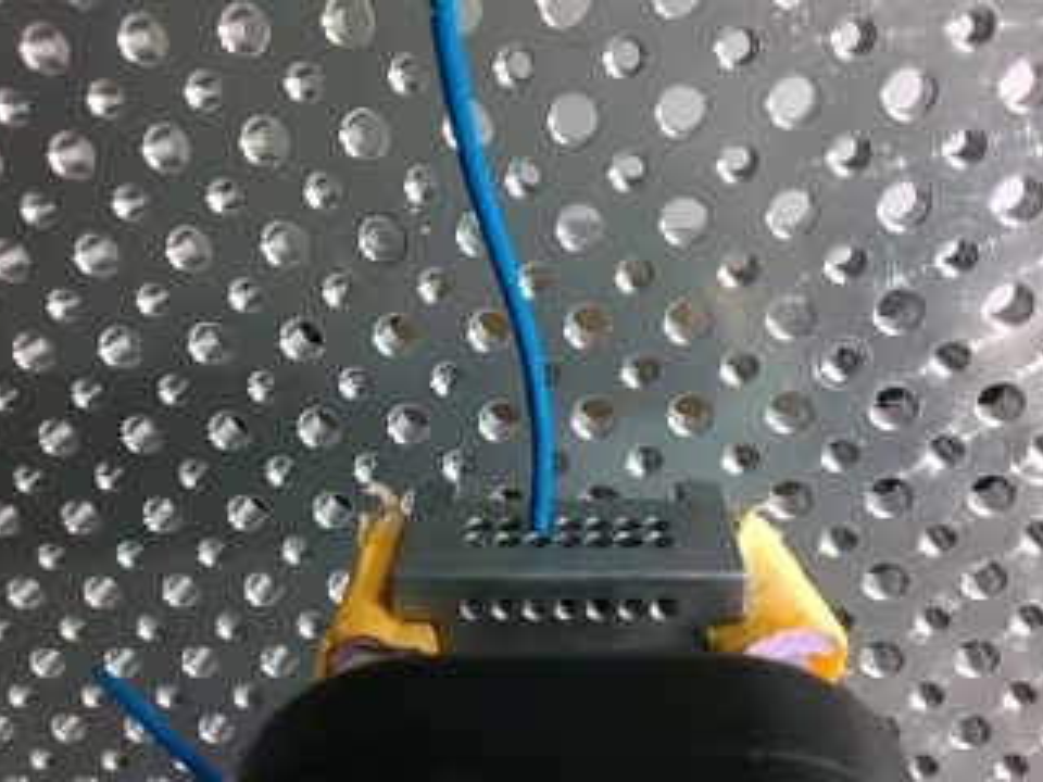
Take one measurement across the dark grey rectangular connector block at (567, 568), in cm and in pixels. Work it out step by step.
True size ≈ 4.0 cm
Edge pixels: (395, 572), (740, 565)
Size in pixels = √((740 − 395)² + (572 − 565)²) = 345 px
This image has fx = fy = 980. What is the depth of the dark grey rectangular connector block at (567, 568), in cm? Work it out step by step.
Distance from the camera = focal length × true size / size in pixels = 980 × 4.0 / 345 = 11.4 cm
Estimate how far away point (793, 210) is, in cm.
18.7
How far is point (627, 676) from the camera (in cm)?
8.0
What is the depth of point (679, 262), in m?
0.19
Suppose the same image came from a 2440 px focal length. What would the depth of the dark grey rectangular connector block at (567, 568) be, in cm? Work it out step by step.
Distance from the camera = focal length × true size / size in pixels = 2440 × 4.0 / 345 = 28.3 cm
